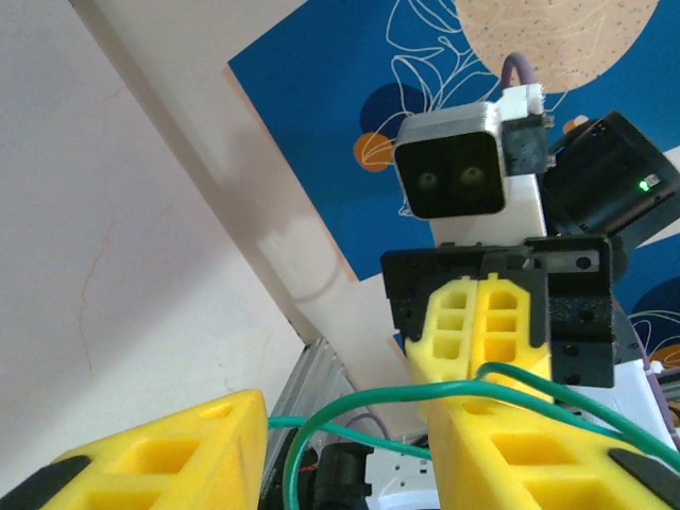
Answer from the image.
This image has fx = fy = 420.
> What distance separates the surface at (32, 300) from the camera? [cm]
39 centimetres.
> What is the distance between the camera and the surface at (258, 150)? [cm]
69 centimetres.
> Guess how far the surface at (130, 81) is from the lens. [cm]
65 centimetres.
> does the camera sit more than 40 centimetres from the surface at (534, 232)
No.
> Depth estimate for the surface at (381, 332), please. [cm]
79 centimetres.
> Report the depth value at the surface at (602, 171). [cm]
22 centimetres.
